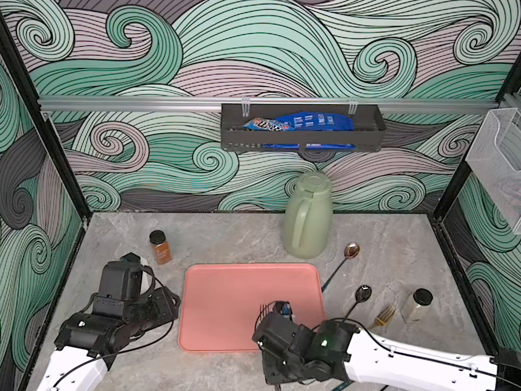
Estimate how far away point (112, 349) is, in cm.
52.5
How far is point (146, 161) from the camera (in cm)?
113.3
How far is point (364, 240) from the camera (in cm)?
117.4
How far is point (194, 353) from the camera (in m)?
0.921
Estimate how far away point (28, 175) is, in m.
0.967
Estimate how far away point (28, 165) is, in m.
0.967
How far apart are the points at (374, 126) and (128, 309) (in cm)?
74.2
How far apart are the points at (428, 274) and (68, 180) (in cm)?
110.9
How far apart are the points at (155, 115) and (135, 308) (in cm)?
60.7
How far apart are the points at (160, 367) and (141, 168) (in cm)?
59.8
